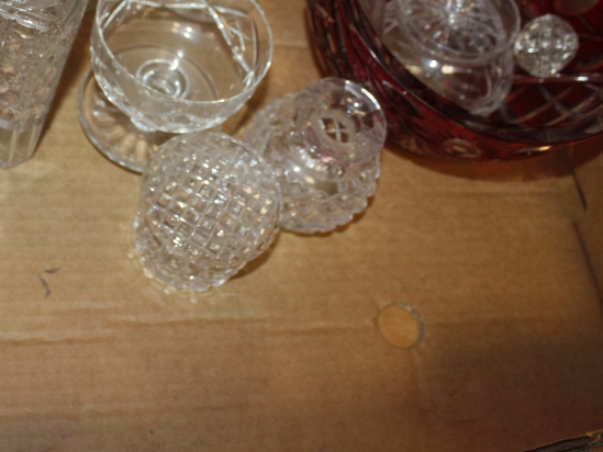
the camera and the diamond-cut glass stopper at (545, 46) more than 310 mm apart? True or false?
true
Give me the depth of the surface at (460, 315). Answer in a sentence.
From the lens, the surface at (460, 315) is about 69.1 cm away.
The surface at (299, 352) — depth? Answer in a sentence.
The surface at (299, 352) sits 65.7 cm from the camera.
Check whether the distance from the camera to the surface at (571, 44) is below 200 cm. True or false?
true
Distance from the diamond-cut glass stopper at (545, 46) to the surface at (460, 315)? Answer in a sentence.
The surface at (460, 315) and the diamond-cut glass stopper at (545, 46) sit about 15.2 cm from each other.
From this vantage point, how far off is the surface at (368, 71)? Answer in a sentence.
From the viewpoint of this photo, the surface at (368, 71) is 66.2 cm away.
